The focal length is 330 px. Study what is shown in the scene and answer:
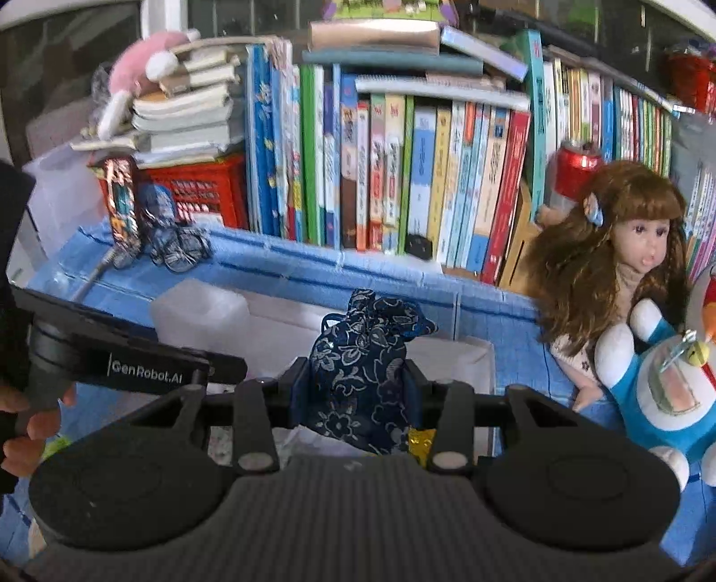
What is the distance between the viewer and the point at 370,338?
0.464 feet

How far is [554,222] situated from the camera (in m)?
0.321

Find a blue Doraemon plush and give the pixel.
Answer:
[662, 390]

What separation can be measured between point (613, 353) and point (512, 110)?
0.904 ft

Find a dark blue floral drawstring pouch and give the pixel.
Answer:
(363, 363)

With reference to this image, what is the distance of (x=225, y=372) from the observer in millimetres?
176

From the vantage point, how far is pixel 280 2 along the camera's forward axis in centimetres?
51.1

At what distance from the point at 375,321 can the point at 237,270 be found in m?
0.328

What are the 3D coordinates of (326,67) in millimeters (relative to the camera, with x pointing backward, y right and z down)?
(-337, -33, -262)

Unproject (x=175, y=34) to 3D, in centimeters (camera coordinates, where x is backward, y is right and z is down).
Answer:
(-37.2, -29.4, -41.4)

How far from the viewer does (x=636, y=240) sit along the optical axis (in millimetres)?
228

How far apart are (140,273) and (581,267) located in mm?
562

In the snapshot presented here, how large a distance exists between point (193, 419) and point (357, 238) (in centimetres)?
42.2

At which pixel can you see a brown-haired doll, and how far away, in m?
(618, 260), 0.254 m

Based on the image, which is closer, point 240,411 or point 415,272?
point 240,411

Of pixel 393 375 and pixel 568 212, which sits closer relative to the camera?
pixel 393 375

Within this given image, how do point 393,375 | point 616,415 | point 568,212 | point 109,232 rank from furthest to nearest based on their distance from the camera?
point 109,232 → point 568,212 → point 616,415 → point 393,375

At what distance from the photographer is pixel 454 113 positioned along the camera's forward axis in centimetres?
34.1

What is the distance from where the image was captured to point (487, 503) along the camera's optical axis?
0.146 ft

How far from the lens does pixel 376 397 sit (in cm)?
12.3
